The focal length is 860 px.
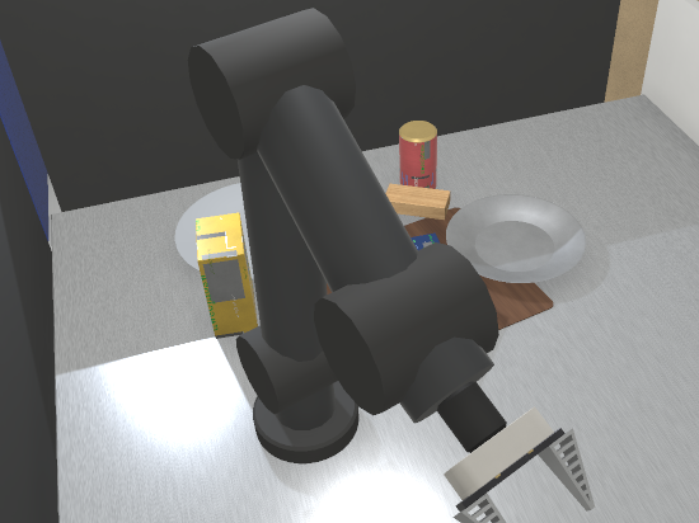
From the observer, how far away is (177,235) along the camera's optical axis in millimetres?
1458

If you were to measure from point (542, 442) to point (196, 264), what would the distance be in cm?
83.1

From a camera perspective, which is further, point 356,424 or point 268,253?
point 356,424

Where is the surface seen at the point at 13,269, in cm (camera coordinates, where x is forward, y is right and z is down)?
(126.4, -49.0, 1.2)

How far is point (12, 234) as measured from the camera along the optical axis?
131.0cm

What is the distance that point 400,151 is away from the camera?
1.493 metres

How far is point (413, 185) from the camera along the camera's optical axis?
4.983 feet

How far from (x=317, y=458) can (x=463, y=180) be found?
655mm

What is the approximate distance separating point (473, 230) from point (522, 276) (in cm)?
13.7

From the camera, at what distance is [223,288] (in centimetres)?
123.7

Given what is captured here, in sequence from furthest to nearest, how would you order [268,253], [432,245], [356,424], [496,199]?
[496,199], [356,424], [268,253], [432,245]

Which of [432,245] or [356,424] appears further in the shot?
[356,424]

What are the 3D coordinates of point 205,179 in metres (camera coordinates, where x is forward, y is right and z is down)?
(1.805, -0.302, -0.172)

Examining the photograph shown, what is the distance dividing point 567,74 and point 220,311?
103.1cm

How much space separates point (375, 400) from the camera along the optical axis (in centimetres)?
69.3

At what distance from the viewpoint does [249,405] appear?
1201 mm

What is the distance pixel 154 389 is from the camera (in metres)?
1.234
